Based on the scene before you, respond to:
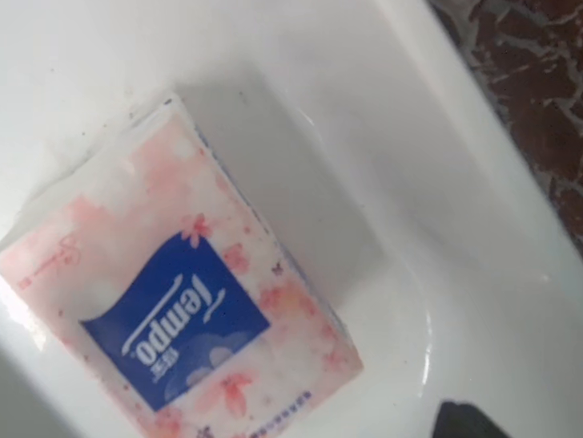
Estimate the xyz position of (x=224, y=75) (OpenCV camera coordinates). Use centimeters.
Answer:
(-1.7, -3.4, 13.2)

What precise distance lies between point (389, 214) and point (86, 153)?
0.08m

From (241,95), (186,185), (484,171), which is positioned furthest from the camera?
(241,95)

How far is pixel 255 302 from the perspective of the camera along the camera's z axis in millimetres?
126

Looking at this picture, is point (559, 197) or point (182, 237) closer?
point (182, 237)

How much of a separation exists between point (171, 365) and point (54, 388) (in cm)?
4.9

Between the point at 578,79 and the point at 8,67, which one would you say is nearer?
the point at 8,67

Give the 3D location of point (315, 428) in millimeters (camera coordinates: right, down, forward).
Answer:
(5, 56, 176)

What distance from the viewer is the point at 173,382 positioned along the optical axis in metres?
0.13

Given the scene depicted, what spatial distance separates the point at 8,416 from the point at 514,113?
0.532ft

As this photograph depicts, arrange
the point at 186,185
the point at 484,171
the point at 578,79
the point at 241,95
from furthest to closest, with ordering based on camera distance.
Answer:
the point at 578,79 → the point at 241,95 → the point at 186,185 → the point at 484,171

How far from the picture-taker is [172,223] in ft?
0.38

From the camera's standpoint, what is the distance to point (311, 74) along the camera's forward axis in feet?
0.44

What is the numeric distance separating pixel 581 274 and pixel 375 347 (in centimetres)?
7.9

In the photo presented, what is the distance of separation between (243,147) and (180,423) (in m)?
0.06

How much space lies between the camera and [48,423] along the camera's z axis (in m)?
0.15

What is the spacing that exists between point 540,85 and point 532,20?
0.67 inches

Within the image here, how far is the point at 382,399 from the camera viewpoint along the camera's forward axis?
0.578 ft

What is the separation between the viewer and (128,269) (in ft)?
0.38

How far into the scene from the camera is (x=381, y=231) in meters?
0.16

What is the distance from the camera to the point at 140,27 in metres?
0.12

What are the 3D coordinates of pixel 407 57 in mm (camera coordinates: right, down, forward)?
(17, -23, 82)

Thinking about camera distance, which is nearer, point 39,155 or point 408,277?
point 39,155
